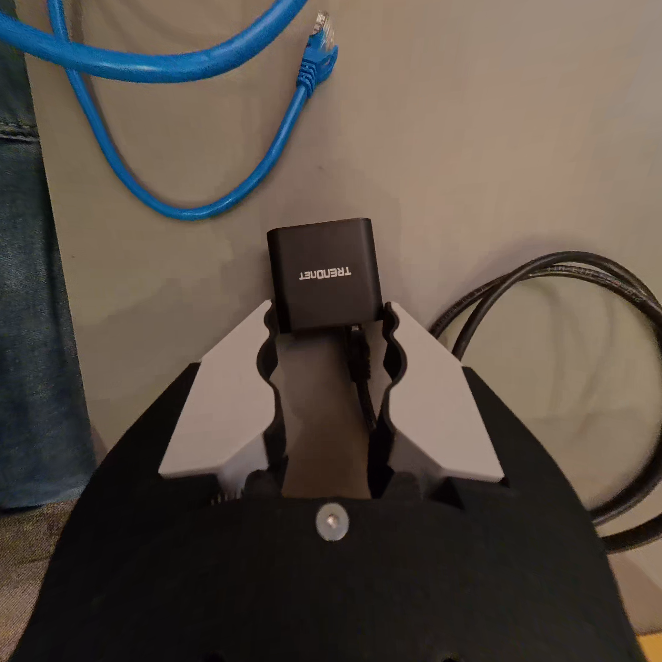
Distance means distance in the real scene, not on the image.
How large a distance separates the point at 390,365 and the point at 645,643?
8.36 inches

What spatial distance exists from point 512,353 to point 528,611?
141 millimetres

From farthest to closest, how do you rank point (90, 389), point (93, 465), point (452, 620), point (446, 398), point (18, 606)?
point (18, 606), point (93, 465), point (90, 389), point (446, 398), point (452, 620)

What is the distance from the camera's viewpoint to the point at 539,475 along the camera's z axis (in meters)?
0.061

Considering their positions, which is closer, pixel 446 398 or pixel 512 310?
pixel 446 398

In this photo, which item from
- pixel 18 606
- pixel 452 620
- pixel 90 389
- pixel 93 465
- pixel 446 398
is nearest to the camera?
pixel 452 620

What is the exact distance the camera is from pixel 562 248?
6.22 inches

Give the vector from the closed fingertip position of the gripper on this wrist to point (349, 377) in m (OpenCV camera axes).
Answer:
(0.010, 0.040, 0.002)

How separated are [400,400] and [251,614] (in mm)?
55

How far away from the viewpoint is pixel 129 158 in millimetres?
154

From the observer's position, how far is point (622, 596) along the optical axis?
15.4 cm

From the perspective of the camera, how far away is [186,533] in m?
0.048

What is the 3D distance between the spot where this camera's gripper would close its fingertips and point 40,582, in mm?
1326

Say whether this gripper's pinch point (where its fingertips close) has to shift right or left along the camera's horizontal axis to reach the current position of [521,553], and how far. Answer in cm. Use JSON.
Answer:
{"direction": "right", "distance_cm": 3.4}

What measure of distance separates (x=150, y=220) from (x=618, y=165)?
267mm

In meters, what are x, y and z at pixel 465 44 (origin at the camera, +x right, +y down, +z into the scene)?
(0.077, -0.164, 0.159)

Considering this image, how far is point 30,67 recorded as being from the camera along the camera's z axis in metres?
0.153

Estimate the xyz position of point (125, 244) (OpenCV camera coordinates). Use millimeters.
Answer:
(-114, -48, 154)

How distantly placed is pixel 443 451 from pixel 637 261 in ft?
0.616

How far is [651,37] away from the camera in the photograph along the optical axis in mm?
161

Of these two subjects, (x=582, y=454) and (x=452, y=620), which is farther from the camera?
(x=582, y=454)

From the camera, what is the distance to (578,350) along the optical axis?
0.157 metres

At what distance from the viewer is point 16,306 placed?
0.165 metres

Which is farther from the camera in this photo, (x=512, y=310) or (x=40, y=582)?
(x=40, y=582)

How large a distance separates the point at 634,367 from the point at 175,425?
229 mm

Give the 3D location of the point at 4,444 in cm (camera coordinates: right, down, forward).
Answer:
(-19.6, 6.8, 16.7)

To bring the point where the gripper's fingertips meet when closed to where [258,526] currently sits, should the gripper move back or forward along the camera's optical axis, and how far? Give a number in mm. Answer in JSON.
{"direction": "back", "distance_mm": 104}
